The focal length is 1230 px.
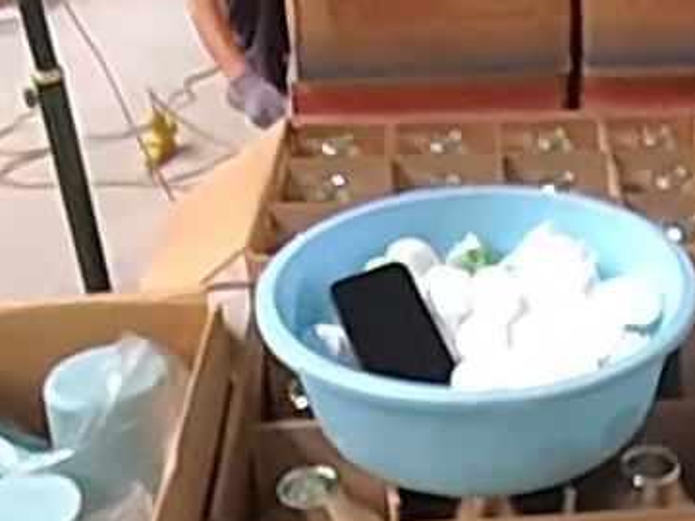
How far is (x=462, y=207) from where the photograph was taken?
117.6cm

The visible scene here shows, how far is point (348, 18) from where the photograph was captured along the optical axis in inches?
70.52

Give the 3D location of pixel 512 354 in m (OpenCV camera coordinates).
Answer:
(0.142, 0.080, 1.050)

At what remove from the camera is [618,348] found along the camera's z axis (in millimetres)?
1028

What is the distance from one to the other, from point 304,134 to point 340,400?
0.770 m

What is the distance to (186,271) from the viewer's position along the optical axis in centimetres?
143.7

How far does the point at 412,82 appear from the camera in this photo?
1844mm

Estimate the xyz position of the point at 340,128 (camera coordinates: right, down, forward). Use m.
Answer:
(-0.005, -0.179, 1.710)

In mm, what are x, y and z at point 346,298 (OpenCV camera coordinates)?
(2, 33, 1080)

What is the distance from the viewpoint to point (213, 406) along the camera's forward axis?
106.9 centimetres

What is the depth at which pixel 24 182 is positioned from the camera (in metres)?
2.415

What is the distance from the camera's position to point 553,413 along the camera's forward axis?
93.4cm

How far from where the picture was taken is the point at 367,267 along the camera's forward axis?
1106mm

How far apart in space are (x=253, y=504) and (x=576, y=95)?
3.188ft

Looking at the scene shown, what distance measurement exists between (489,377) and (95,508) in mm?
321
